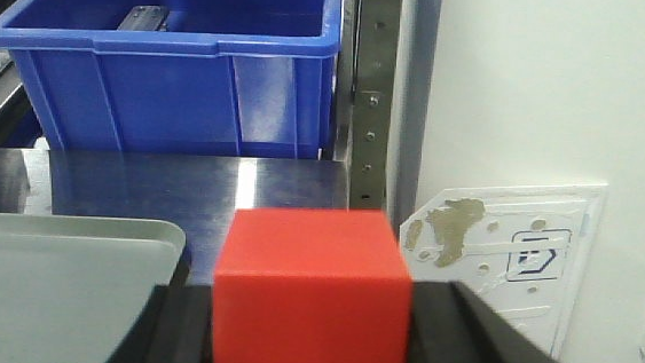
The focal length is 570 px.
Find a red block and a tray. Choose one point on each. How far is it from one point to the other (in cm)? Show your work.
Red block: at (311, 321), depth ≈ 9.8 cm
Tray: at (44, 301), depth ≈ 42.2 cm
Difference in the image plane ≈ 20.7 cm
Depth difference = 42.2 - 9.8 = 32.4 cm
Total distance = √(difference in the image plane² + depth difference²) = √(20.7² + 32.4²) = 38.4 cm
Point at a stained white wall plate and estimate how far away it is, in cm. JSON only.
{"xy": [508, 244], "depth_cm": 88.6}
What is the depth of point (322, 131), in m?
0.63
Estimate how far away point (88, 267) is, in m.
0.46
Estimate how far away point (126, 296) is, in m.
0.43
